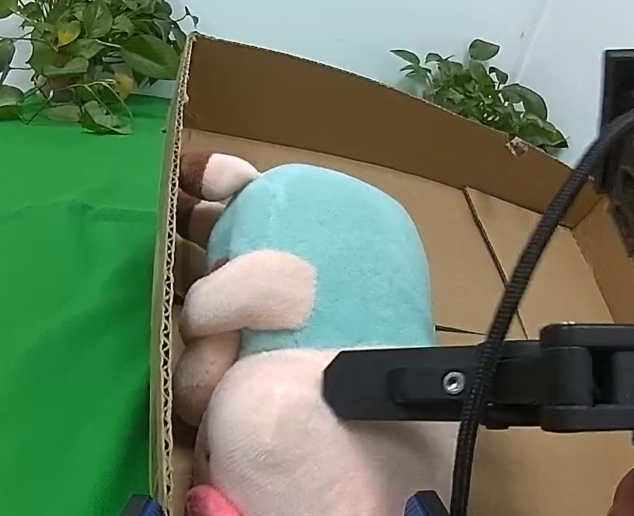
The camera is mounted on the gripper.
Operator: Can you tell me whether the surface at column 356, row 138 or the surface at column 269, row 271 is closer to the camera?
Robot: surface at column 269, row 271
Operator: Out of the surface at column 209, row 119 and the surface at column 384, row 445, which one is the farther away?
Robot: surface at column 209, row 119
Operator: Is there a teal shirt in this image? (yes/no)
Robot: yes
